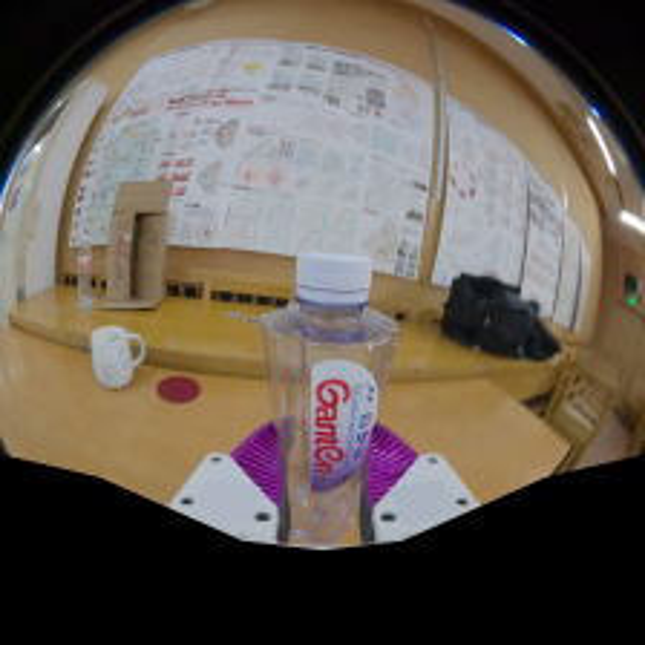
Given the small red disc at pixel (179,387) and the white mug at pixel (113,355), return the one closer to the camera. Use a full sentence.
Answer: Of the small red disc at pixel (179,387) and the white mug at pixel (113,355), nearest the camera position is the white mug.
Given the black bag at pixel (502,318) and pixel (516,418), return the one closer to the camera. Use a full sentence.
Answer: Of the black bag at pixel (502,318) and pixel (516,418), nearest the camera position is pixel (516,418).
Given pixel (159,162) and pixel (490,430), return the one closer to the camera. Use a full sentence.
Answer: Of pixel (159,162) and pixel (490,430), nearest the camera position is pixel (490,430).
Given the wall posters at pixel (274,131) and pixel (441,266), return the one closer to the camera. Use a full sentence.
Answer: Of the wall posters at pixel (274,131) and pixel (441,266), nearest the camera position is the wall posters at pixel (274,131).
